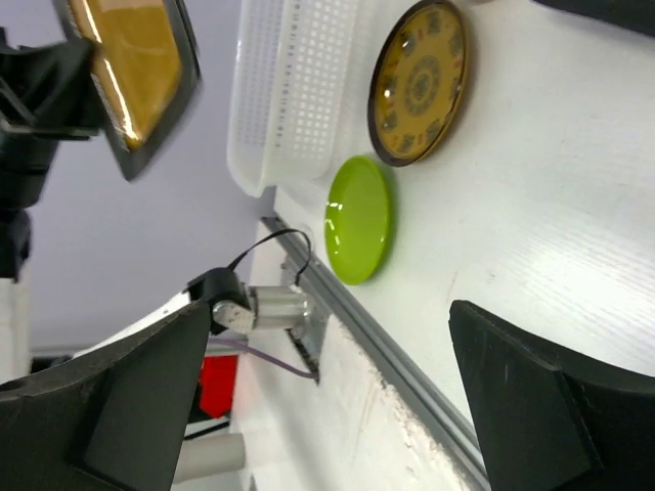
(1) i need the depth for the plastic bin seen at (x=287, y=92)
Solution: I'd say 0.490m.
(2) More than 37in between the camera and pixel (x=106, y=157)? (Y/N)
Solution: N
